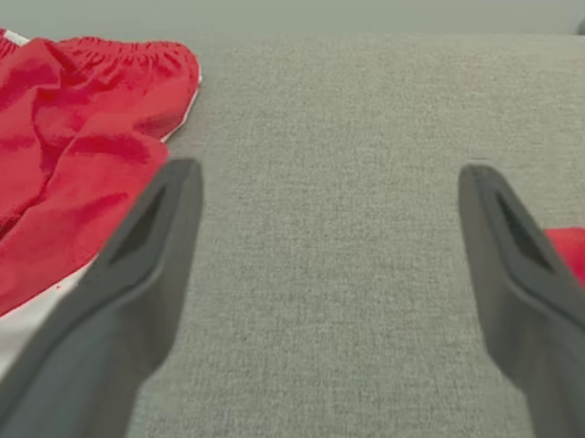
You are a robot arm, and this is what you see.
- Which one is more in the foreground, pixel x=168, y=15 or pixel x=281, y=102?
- Between pixel x=168, y=15 and pixel x=281, y=102, the one more in the foreground is pixel x=281, y=102.
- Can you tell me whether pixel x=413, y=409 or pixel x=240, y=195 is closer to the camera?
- Of pixel x=413, y=409 and pixel x=240, y=195, nearest the camera position is pixel x=413, y=409.
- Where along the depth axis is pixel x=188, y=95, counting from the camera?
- The photo places pixel x=188, y=95 at a depth of 0.36 meters.
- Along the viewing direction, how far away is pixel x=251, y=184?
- From the viewpoint of this photo, pixel x=251, y=184 is 0.31 meters away.
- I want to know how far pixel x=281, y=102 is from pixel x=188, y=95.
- distance from pixel x=281, y=102 to pixel x=188, y=95 is roughly 0.05 meters
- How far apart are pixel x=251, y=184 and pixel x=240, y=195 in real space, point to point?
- Going straight from pixel x=251, y=184 to pixel x=240, y=195 covers 0.01 meters.
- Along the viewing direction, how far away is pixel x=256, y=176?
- Along the camera's viewing axis, pixel x=256, y=176 is 0.32 meters out.
